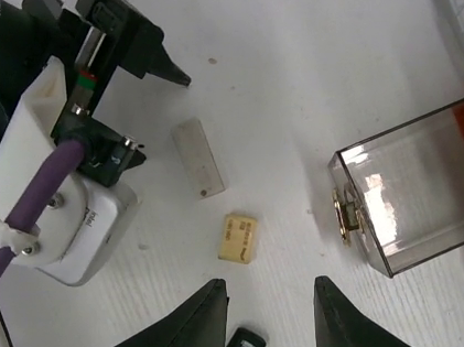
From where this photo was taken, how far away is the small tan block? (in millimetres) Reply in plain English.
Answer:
The camera is separated from the small tan block by 305 mm.
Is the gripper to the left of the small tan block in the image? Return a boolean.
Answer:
False
